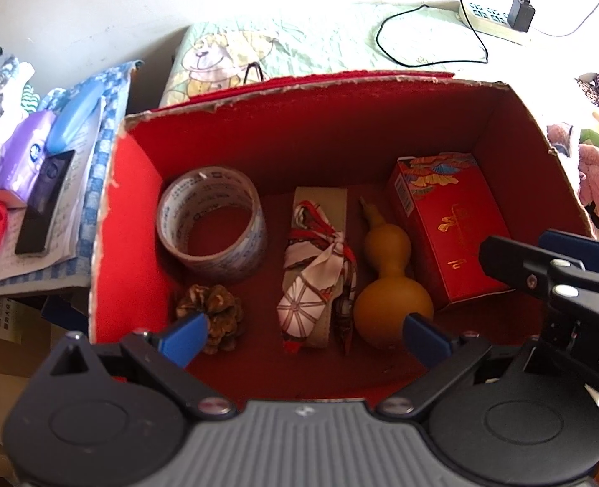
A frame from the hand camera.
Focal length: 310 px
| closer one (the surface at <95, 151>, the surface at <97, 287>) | surface at <97, 287> |
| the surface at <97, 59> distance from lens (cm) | 47 |
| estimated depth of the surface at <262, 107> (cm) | 19 |
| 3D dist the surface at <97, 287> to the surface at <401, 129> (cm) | 23 |
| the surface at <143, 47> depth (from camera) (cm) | 48 |
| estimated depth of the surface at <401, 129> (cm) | 22 |
